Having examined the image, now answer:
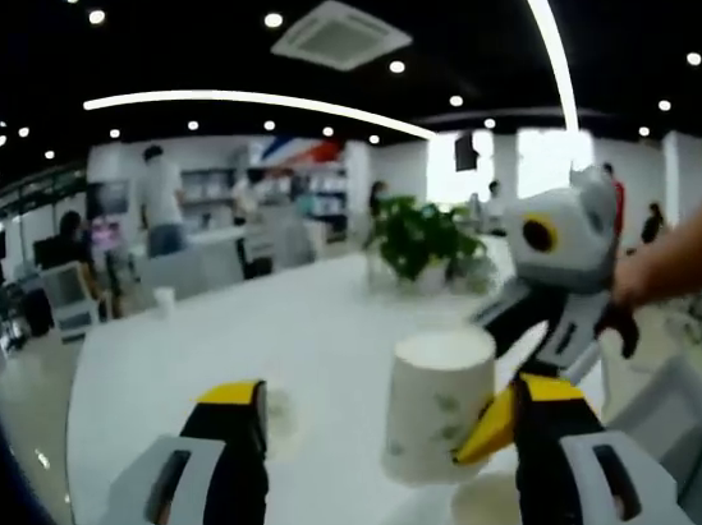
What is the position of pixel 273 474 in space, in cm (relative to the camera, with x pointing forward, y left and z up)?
(25.9, 10.9, -26.7)

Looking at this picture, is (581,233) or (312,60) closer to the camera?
(581,233)

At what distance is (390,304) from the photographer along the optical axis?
0.777m

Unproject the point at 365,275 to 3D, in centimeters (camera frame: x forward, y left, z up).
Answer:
(107.7, -5.6, -5.0)

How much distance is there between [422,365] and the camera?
0.109 meters

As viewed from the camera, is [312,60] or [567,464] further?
[312,60]

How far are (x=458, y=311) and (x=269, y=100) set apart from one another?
12.209 ft

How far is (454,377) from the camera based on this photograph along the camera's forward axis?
103 millimetres

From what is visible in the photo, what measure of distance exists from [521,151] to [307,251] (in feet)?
15.057

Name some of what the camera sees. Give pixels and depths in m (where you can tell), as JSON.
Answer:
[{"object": "held cup", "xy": [436, 404], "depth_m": 0.106}, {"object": "standing cup", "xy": [490, 511]}]

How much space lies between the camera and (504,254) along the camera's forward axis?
127.0 centimetres

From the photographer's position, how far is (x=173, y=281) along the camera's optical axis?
34.73 inches

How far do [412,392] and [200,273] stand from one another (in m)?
1.054

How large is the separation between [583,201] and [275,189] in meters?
5.515

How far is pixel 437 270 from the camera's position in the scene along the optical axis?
2.667 feet

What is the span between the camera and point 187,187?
402.4 centimetres

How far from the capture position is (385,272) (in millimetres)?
945

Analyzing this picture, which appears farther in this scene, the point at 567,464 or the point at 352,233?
the point at 352,233
